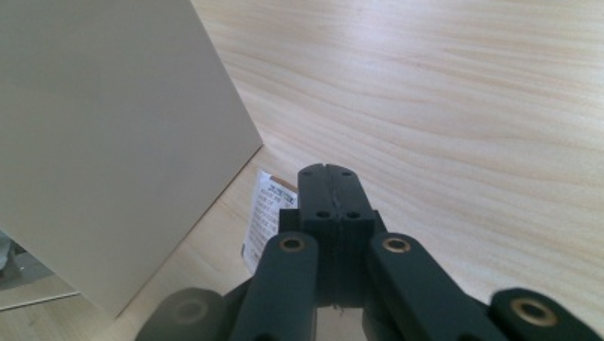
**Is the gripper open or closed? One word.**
Closed

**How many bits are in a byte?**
Eight bits

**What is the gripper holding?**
It doesn't appear to be holding anything, though a small packet with printed text lies just behind it.

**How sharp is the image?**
The image is somewhat soft and grainy, with the nearest parts of the gripper blurred.

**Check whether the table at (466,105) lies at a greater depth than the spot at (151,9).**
Yep.

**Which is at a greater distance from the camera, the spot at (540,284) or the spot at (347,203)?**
The spot at (540,284).

